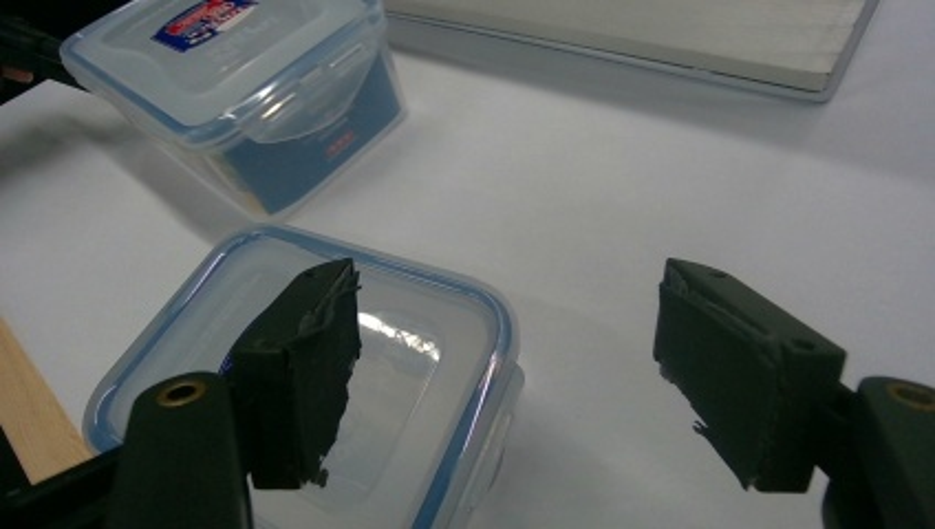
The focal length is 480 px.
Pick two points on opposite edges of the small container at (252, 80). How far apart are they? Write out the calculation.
True span ≈ 14.7 cm
Edges: (120, 109), (402, 109)
Span in the image = 402 - 120 = 282 px
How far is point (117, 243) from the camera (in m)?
0.28
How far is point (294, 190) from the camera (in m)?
0.26
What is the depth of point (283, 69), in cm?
22.1
